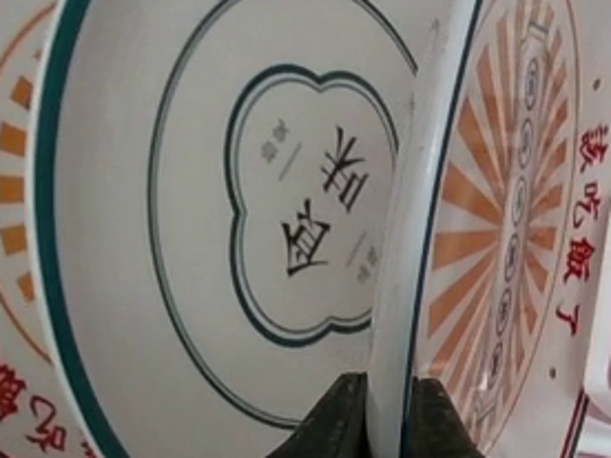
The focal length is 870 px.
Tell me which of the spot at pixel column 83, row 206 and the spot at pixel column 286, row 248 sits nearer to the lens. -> the spot at pixel column 83, row 206
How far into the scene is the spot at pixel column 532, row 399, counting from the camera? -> about 220 mm
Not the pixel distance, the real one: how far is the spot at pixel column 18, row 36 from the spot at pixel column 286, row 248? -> about 79 mm
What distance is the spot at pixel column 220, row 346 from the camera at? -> about 200 mm
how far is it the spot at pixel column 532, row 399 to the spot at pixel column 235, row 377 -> about 78 mm
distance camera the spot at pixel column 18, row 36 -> about 214 mm
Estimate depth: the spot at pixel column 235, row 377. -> about 203 mm
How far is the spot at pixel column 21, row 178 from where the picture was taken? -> about 215 mm
